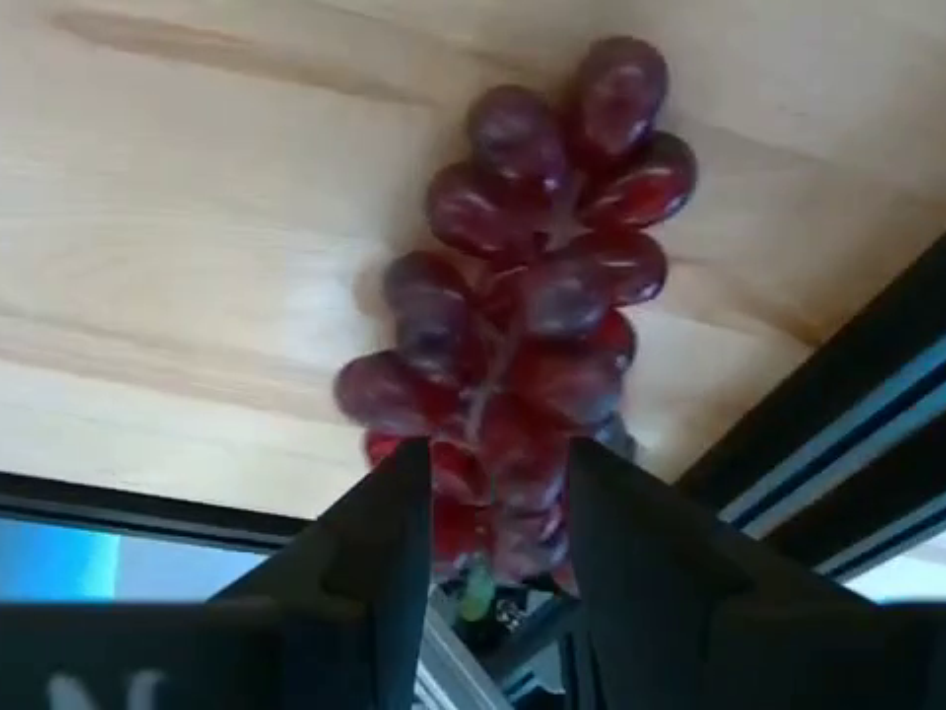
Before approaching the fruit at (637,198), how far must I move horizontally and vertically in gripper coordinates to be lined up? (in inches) right 1.0in / up 1.6in
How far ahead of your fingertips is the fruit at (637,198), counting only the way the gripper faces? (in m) 0.026m
